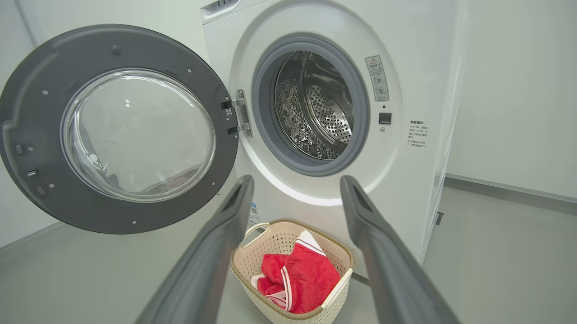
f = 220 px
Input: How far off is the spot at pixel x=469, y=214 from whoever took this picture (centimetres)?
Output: Estimated at 85.2 cm.
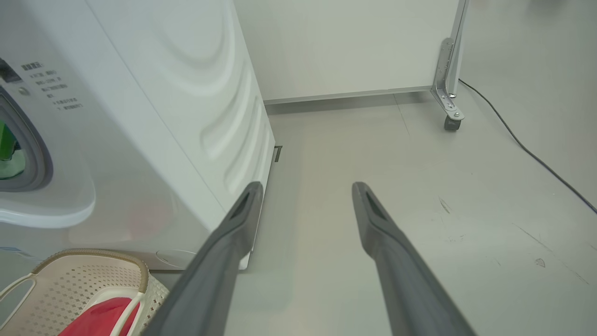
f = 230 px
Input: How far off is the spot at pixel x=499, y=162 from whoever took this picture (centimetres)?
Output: Estimated at 64.3 cm.
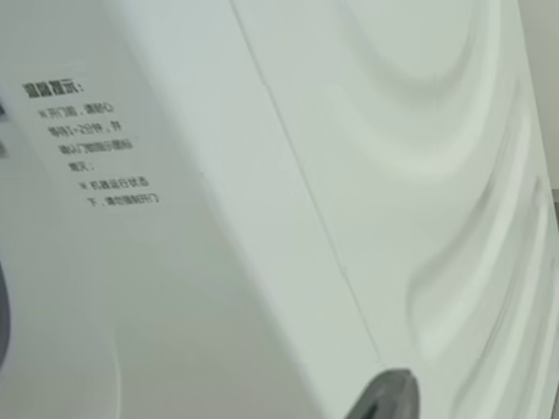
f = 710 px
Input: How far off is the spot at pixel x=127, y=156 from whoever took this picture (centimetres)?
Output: Estimated at 28.6 cm.
